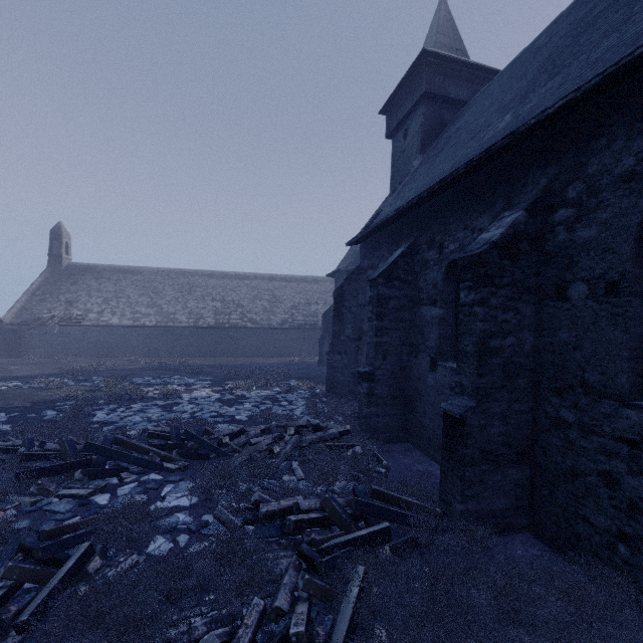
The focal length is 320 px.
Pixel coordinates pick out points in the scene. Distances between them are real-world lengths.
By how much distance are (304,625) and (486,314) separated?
499 cm

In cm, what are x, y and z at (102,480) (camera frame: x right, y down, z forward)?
(-485, 353, 713)

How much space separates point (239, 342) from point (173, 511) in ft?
84.6

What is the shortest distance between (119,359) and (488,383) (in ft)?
98.1

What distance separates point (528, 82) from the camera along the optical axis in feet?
25.5

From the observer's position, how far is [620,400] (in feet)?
14.5

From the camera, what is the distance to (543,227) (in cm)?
565

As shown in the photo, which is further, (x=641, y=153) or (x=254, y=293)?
(x=254, y=293)

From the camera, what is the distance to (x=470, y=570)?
4.45 m

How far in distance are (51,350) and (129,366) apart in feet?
32.3

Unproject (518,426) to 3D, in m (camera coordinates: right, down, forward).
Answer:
(3.51, 1.86, 5.71)

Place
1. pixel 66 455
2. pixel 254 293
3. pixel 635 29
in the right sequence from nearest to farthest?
pixel 635 29 < pixel 66 455 < pixel 254 293

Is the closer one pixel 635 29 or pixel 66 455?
pixel 635 29

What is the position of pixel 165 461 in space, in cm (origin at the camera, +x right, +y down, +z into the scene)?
(-390, 349, 802)

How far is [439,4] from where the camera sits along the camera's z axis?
53.5 feet

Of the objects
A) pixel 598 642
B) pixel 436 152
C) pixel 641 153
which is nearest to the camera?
pixel 598 642

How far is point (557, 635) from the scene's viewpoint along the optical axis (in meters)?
3.29

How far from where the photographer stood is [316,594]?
3904 millimetres

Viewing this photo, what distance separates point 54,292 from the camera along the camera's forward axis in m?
30.1

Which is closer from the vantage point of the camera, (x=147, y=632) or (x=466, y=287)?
(x=147, y=632)

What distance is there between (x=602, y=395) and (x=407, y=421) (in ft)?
19.1

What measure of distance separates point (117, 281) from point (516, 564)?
123 ft

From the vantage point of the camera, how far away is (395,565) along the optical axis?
4.59 metres
